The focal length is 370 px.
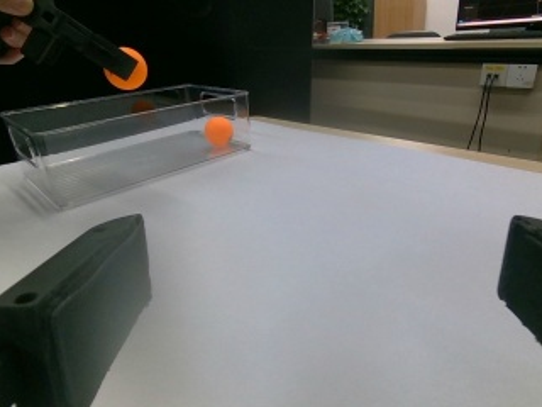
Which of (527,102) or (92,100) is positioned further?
(527,102)

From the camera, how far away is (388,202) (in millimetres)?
337

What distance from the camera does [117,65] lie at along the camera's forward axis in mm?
352

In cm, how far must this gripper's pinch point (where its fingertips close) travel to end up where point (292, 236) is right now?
18.7

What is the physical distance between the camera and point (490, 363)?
17.4cm

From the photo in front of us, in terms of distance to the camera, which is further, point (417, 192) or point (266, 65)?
point (266, 65)

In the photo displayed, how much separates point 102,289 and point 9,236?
330mm

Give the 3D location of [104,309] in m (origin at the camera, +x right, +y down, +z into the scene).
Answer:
(-0.032, 0.020, 0.071)

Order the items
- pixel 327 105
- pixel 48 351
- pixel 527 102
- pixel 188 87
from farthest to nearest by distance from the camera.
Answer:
pixel 327 105 > pixel 527 102 > pixel 188 87 > pixel 48 351

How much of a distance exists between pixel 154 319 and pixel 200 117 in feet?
0.920

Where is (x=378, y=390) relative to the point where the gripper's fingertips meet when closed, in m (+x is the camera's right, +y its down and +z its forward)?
(0.035, 0.080, 0.055)

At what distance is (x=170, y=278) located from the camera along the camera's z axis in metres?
0.260

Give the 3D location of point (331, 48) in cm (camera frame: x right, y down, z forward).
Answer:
(29.3, -75.1, 176.7)

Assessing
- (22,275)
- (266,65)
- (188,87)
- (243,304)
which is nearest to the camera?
(243,304)

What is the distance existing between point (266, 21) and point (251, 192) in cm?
72.7

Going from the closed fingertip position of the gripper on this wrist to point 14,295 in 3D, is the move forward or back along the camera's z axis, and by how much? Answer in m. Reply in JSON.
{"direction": "back", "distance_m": 0.053}

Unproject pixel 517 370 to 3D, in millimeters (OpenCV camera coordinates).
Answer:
(118, 80, 169)

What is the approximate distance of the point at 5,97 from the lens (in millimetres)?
687

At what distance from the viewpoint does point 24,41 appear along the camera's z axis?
331 mm

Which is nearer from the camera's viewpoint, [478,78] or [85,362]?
[85,362]

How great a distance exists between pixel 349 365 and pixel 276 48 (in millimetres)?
949

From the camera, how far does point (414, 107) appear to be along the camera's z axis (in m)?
1.591

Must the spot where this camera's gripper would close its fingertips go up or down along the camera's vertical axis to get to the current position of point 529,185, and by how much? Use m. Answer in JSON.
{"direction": "up", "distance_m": 0.024}

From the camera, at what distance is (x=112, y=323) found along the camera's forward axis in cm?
7.5

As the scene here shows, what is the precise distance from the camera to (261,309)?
22.4 centimetres

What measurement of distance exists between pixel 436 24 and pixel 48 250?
2.253 m

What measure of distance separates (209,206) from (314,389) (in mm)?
221
